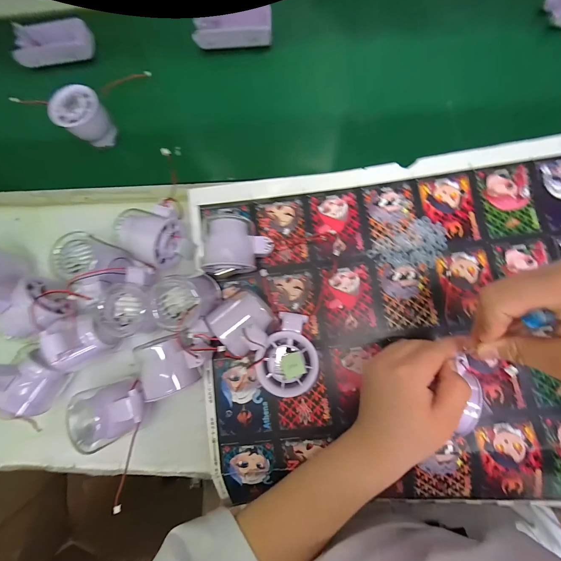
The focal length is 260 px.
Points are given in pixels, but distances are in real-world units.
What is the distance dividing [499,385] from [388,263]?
17.2 centimetres

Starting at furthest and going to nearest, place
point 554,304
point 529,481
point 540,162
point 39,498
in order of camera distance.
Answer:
point 39,498
point 540,162
point 529,481
point 554,304

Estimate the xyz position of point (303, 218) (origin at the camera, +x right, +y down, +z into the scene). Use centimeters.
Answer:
(2.9, -7.8, 32.6)

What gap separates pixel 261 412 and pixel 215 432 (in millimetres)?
57

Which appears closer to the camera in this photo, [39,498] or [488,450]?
[488,450]

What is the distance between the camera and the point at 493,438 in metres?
0.272

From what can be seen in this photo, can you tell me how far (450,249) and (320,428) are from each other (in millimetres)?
252

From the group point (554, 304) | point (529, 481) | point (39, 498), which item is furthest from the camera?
point (39, 498)

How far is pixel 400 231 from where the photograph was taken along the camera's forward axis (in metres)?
0.314

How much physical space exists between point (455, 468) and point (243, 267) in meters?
0.302

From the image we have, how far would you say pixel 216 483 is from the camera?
0.967ft

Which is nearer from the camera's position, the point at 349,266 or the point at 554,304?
the point at 554,304

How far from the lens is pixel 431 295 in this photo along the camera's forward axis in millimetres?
302

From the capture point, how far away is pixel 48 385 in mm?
292

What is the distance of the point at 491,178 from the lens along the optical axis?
31.4 cm

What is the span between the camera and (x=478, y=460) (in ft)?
0.885

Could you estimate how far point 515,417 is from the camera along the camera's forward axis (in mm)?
275

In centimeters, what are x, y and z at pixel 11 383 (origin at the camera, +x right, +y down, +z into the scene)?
(-26.8, 10.2, 26.2)

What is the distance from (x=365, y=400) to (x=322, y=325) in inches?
3.45

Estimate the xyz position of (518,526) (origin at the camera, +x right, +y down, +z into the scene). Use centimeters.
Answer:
(28.9, 29.7, 32.2)

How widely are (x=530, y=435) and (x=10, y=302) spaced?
554mm

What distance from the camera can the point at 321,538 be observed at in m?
0.233
